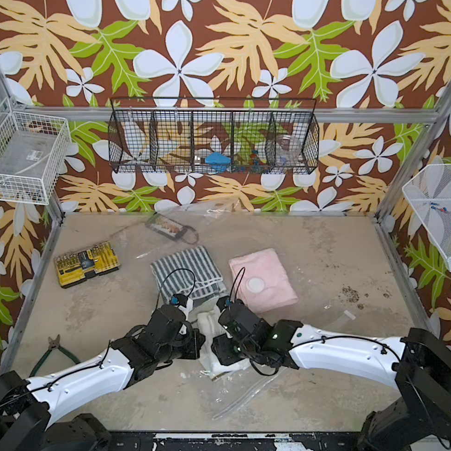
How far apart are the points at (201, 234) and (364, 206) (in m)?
0.619
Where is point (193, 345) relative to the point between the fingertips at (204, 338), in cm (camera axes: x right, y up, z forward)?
-2.4, 1.2, -10.5
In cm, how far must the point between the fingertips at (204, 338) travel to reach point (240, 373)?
13.5
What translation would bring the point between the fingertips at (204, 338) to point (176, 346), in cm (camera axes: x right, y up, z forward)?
-6.0, 1.7, -13.4
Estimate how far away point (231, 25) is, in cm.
78.5
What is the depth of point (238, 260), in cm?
106.1
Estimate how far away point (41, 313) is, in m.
1.017
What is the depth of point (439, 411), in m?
0.429
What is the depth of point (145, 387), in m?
0.850
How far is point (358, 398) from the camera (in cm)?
83.9
